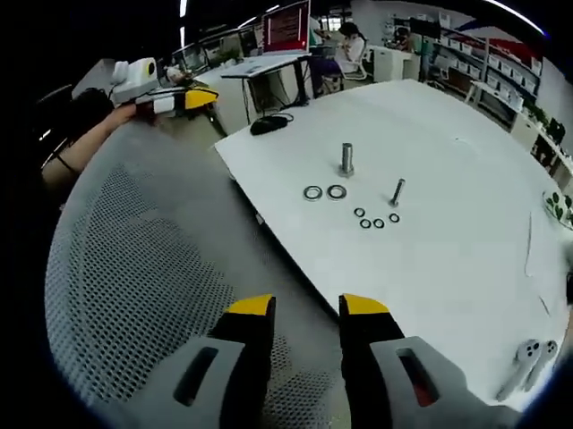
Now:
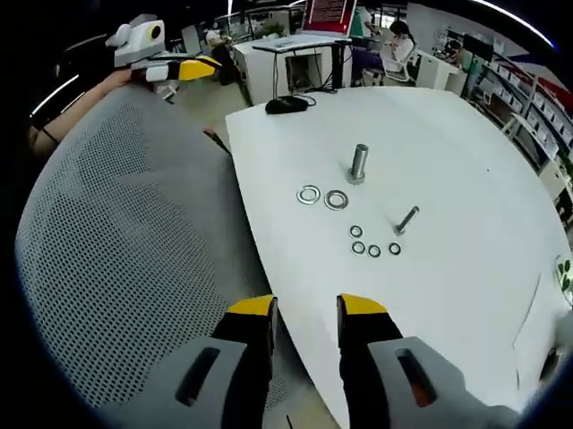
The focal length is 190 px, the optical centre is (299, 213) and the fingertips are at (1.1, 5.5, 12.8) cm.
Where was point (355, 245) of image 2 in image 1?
[362, 222]
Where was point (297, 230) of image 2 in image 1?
[311, 222]
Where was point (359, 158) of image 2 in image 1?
[346, 155]
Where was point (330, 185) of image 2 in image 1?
[328, 182]
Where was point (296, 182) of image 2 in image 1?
[298, 186]
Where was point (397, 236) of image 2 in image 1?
[394, 207]
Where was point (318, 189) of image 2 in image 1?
[319, 188]
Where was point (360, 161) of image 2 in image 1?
[347, 157]
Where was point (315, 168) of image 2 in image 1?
[309, 172]
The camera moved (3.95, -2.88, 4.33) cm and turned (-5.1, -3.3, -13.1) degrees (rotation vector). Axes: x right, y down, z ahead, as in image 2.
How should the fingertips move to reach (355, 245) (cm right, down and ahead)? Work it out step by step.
In image 1: (362, 222)
Lens distortion: small
Without the rotation = (362, 222) rotated by (5.1, 3.3, 13.1) degrees = (372, 221)
Disparity in y = 221 - 245 = -24 px
Pixels from centre = 221 - 213 = 8 px
Depth = (focal length * move down - pixels from centre * move ahead) / disparity = (190 * (-2.88) - 8 * 4.33) / (-24) = (-547.2 - 34.64) / (-24) = -581.84 / (-24) = 24.2 cm
Right of the camera ~ 7.5 cm
Down from the camera ~ 4.2 cm
Offset = (right, down, depth) - fingertips = (7.5, 4.2, 24.2) - (1.1, 5.5, 12.8) = (6.4, -1.3, 11.4) cm
Between the fingers? no
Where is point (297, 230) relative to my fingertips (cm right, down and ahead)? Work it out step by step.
In image 1: (311, 222)
Lens distortion: small
Without the rotation = (311, 222) rotated by (5.1, 3.3, 13.1) degrees = (321, 209)
Disparity in x = 321 - 297 = 24 px
Pixels from centre = 321 - 299 = 22 px
Depth = (focal length * move right - pixels from centre * move ahead) / disparity = (190 * 3.95 - 22 * 4.33) / 24 = (750.5 - 95.26) / 24 = 655.24 / 24 = 27.3 cm
Right of the camera = (x - centre x) * depth / focal length = (297 - 299) * 27.3 / 190 = -0.3 cm
Down from the camera = (y - centre y) * depth / focal length = (230 - 213) * 27.3 / 190 = 2.4 cm
Offset = (right, down, depth) - fingertips = (-0.3, 2.4, 27.3) - (1.1, 5.5, 12.8) = (-1.4, -3.1, 14.5) cm
Between the fingers? no
